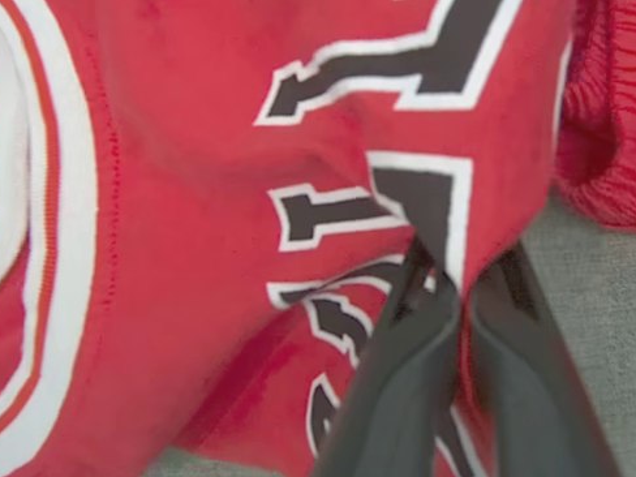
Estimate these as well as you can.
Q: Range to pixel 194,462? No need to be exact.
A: 23 cm
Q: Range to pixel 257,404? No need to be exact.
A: 22 cm
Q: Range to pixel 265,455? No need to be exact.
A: 22 cm
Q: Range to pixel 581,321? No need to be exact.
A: 19 cm
